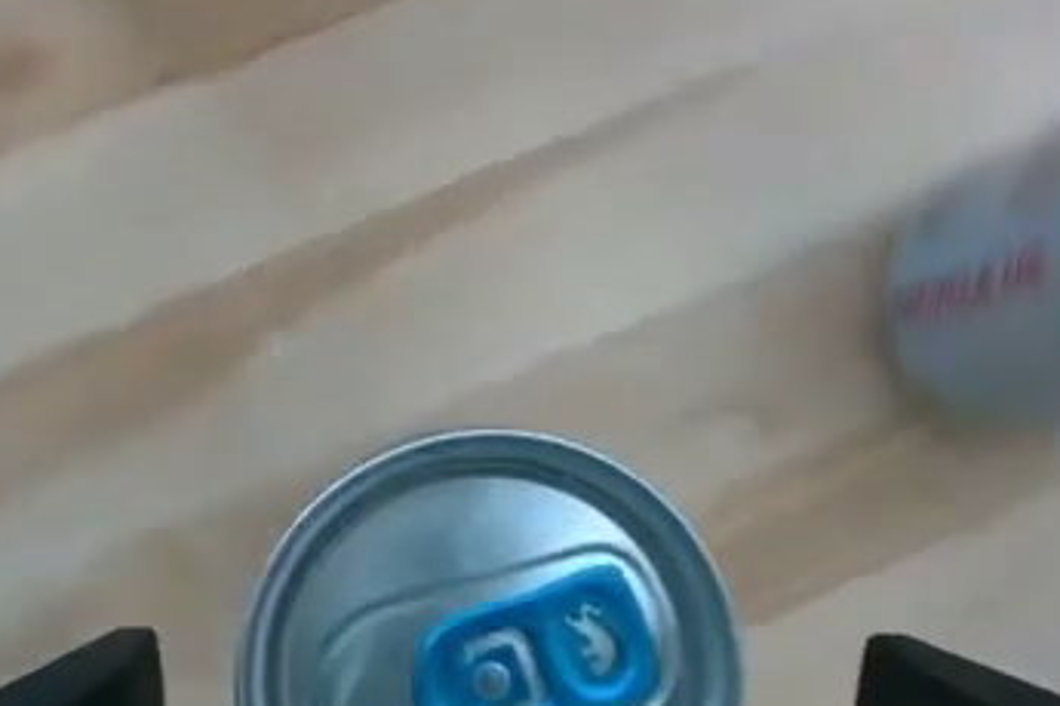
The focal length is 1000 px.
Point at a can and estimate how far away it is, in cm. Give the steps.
Position in the image: (493, 655)
Opposite edges: (238, 681), (742, 681)
Size in the image = 742 − 238 = 504 px
Real size ≈ 5.3 cm
Distance = focal length × real size ÷ size in the image = 1000 × 5.3 ÷ 504 = 10.5 cm
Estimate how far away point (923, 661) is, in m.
0.10
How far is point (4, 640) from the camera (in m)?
0.23
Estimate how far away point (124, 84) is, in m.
0.23
